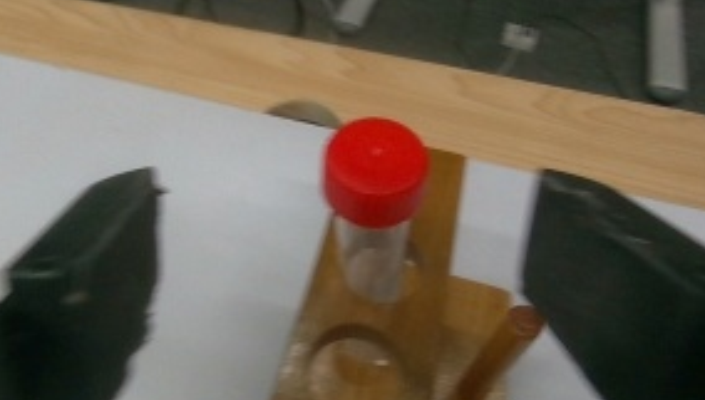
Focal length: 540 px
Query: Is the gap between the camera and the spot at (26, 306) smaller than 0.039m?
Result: no
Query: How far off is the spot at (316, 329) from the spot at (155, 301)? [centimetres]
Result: 12.0cm
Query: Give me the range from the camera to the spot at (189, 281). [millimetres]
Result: 231mm
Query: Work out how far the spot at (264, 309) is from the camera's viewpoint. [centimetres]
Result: 22.6cm
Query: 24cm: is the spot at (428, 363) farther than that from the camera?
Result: no
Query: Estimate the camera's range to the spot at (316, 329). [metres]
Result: 0.132m
